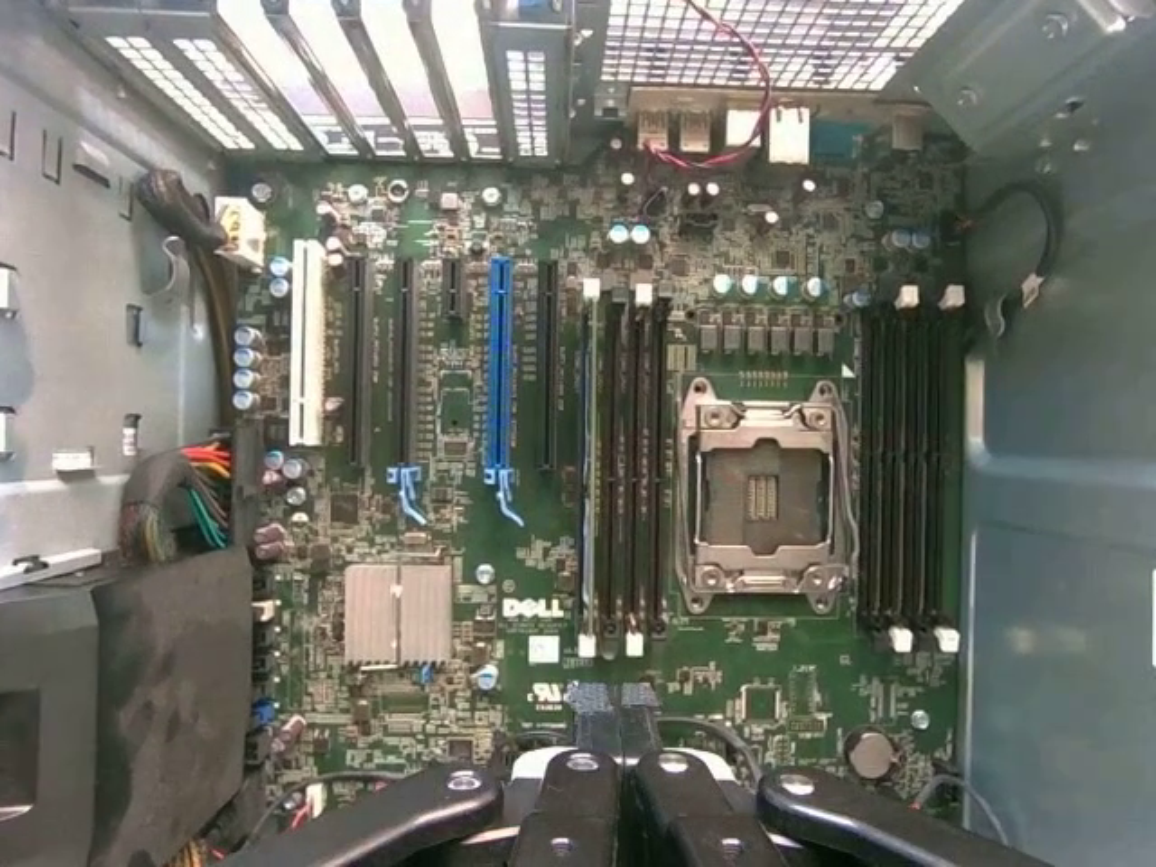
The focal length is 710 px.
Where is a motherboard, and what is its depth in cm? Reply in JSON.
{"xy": [555, 401], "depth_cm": 31.3}
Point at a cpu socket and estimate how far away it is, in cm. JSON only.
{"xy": [755, 504], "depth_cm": 31.6}
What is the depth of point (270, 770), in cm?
30.8
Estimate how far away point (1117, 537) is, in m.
0.23
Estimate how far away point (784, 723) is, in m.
0.32
